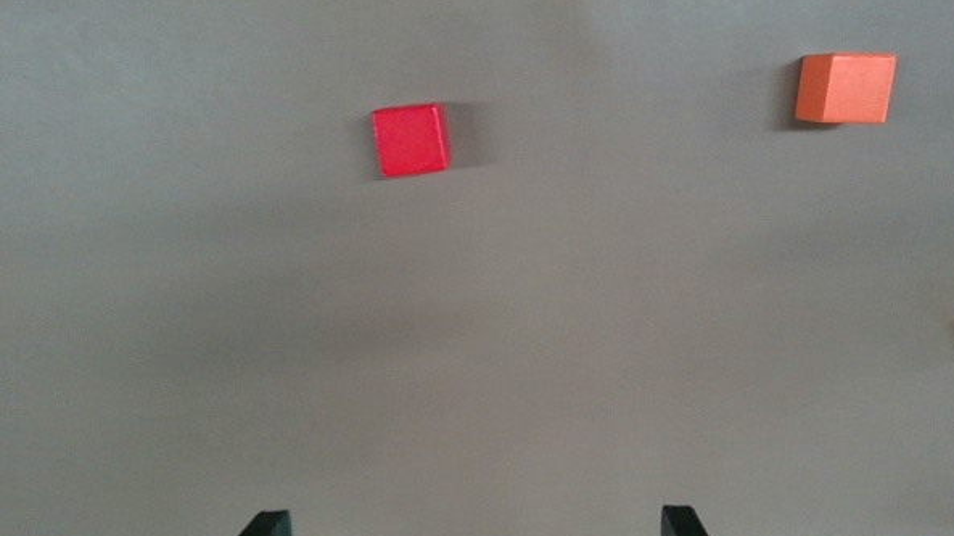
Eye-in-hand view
Operator: Drawing a vertical divider line midway between the orange cube at pixel column 845, row 84 and the red block at pixel column 412, row 144, which side of it is the red block at pixel column 412, row 144 on, left or right?
Robot: left
Operator: If the photo were cut vertically halfway between the orange cube at pixel column 845, row 84 and the red block at pixel column 412, row 144, would the orange cube at pixel column 845, row 84 be on the left or right piece?
Robot: right
